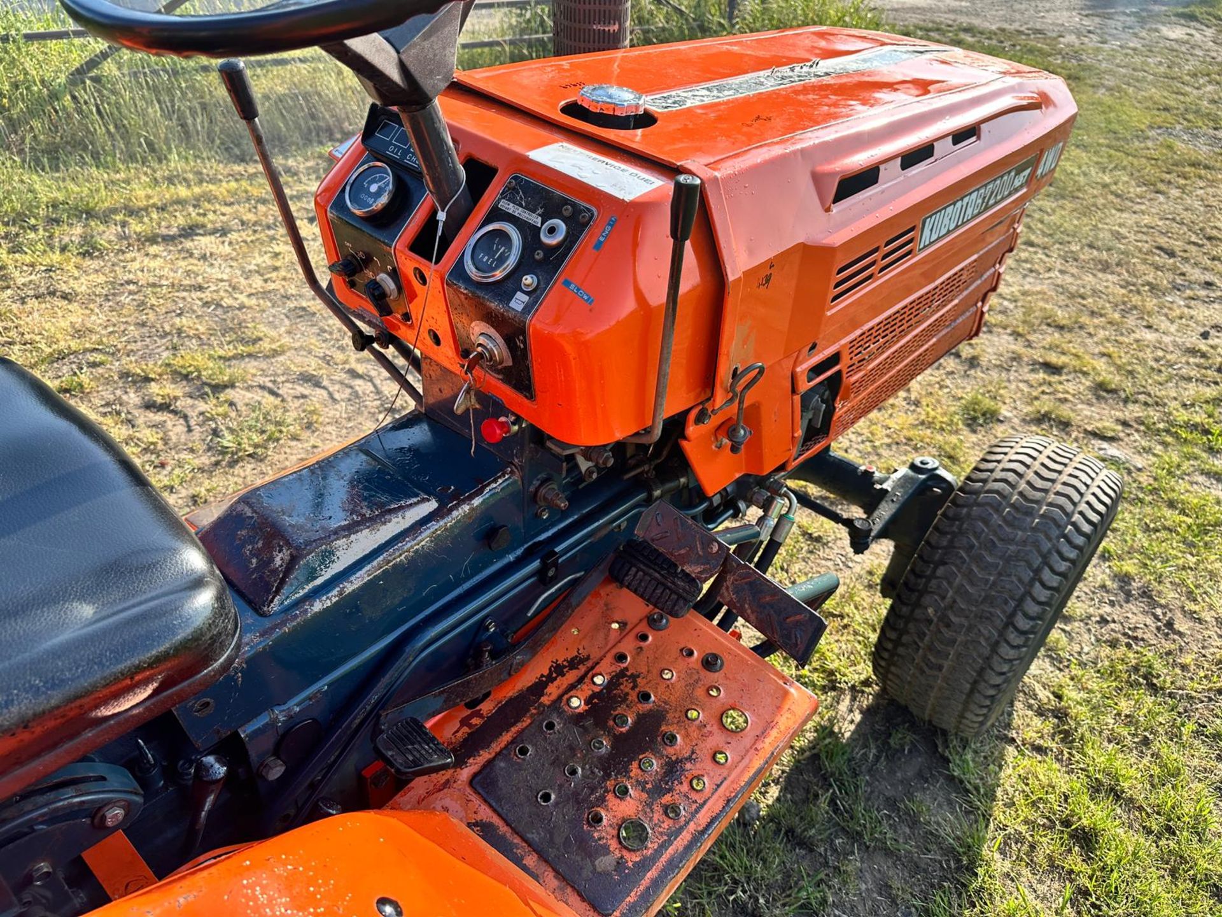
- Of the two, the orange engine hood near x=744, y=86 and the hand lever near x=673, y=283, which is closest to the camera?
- The hand lever
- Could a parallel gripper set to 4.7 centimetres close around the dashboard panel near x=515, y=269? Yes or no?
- No
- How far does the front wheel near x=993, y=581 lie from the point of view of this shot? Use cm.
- About 146.9 centimetres
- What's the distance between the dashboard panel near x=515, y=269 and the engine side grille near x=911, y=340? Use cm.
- About 67.6 centimetres
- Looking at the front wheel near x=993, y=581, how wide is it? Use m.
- About 0.205 metres
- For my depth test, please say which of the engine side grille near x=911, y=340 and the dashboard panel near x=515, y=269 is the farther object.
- The engine side grille
